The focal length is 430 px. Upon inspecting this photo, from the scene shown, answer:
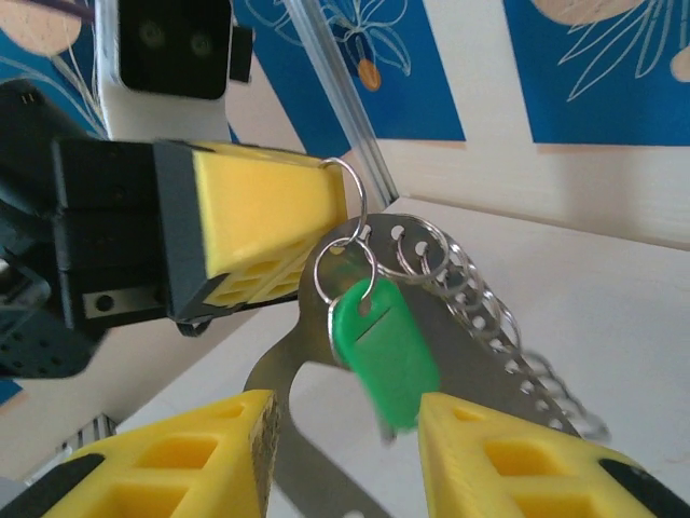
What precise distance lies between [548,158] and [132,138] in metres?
0.57

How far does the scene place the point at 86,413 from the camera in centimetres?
75.2

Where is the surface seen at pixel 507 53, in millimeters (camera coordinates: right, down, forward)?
(212, -265, 542)

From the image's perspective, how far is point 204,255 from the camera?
0.377 feet

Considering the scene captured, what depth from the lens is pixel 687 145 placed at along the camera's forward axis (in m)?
0.45

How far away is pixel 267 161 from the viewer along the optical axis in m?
0.11

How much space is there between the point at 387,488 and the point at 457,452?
1.385 feet

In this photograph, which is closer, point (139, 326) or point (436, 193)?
point (139, 326)

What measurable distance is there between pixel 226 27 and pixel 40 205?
119 mm

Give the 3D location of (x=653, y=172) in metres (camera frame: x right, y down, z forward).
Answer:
(0.364, -0.102, 0.491)

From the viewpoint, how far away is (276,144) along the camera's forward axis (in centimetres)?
82.5

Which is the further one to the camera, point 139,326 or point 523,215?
point 139,326

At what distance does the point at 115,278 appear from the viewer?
150 mm

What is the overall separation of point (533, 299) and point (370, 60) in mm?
500

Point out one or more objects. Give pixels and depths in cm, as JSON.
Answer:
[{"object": "key", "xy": [383, 350], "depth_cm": 10.8}]

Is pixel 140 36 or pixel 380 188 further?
pixel 380 188

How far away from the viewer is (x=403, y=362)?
110 mm

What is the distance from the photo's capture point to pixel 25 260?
221 mm
